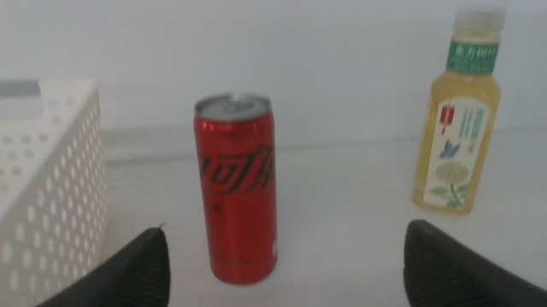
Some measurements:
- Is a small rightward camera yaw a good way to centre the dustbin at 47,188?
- No
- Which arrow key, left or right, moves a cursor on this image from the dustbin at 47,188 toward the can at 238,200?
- Right
